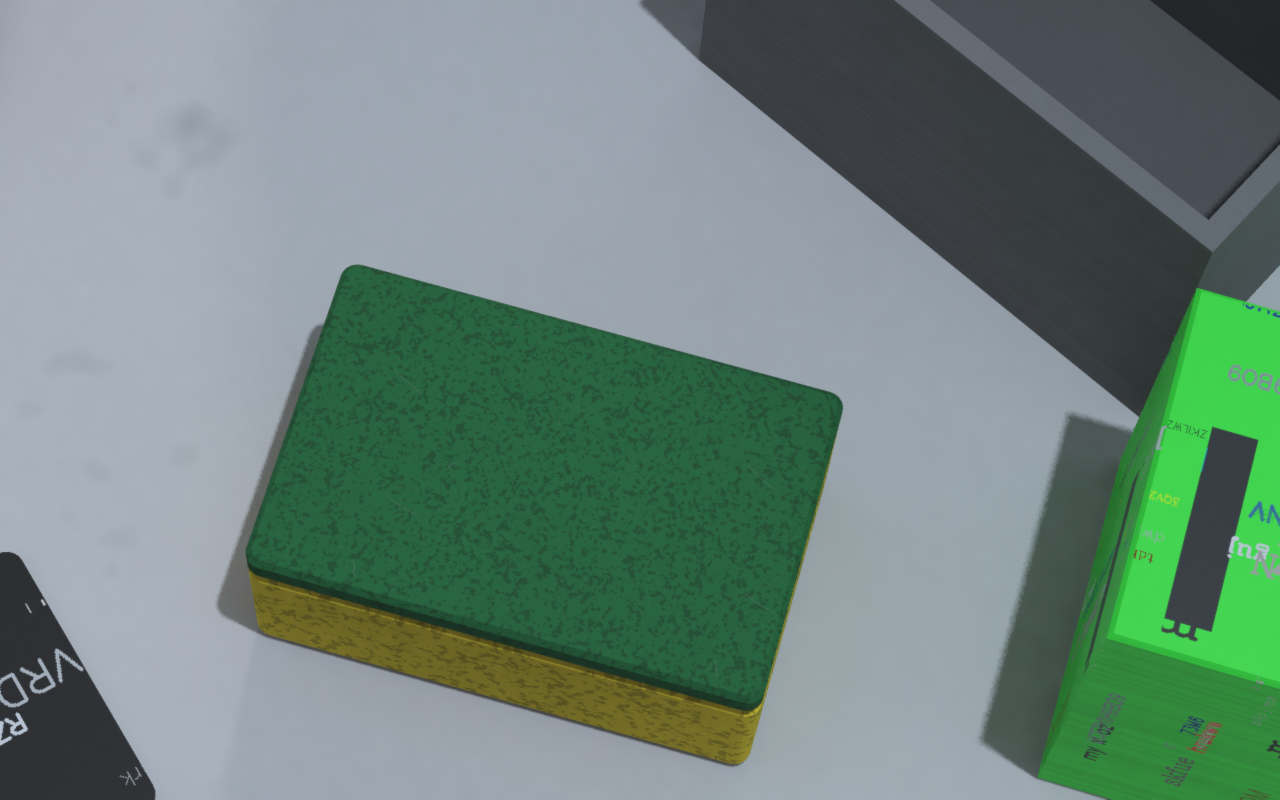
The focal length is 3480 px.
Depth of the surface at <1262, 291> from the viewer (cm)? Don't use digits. sixty-four centimetres
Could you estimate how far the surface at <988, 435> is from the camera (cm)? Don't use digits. sixty-three centimetres
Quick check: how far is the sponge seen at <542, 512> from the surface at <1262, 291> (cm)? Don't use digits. fifteen centimetres
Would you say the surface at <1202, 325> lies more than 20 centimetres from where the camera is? yes
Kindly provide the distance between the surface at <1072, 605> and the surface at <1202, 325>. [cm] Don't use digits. eight centimetres
